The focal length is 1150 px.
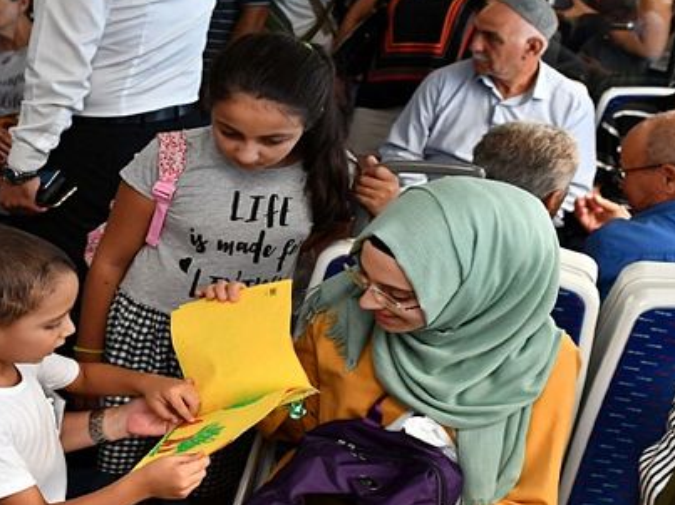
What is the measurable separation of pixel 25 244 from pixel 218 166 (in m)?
0.67

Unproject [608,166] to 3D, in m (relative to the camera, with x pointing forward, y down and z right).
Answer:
(4.72, -0.35, 1.09)

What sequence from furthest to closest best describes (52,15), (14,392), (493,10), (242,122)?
(493,10), (52,15), (242,122), (14,392)

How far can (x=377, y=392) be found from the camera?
241cm

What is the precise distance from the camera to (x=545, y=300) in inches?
89.6

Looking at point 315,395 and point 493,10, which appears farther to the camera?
point 493,10

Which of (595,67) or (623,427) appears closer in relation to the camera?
(623,427)

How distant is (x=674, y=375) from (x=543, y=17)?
1879 mm

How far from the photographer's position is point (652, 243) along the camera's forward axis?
3028 mm

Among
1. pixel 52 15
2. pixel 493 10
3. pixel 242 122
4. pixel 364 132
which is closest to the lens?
pixel 242 122

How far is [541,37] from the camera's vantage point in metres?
3.96

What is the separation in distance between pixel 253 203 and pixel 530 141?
0.78m

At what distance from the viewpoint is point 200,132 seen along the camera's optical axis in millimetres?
2691

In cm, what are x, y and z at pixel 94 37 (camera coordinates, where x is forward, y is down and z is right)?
(309, -58, -65)

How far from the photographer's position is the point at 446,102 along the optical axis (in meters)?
4.08

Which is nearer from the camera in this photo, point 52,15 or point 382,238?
point 382,238

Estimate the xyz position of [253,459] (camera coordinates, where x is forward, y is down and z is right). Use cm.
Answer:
(262, 47, -19)

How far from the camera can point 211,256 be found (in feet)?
8.80

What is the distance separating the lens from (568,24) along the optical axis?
5104 mm

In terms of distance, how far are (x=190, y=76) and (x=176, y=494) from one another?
1716mm

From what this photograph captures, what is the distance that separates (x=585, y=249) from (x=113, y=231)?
1.33m

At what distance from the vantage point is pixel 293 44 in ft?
8.46

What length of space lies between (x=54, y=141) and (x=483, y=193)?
143 centimetres
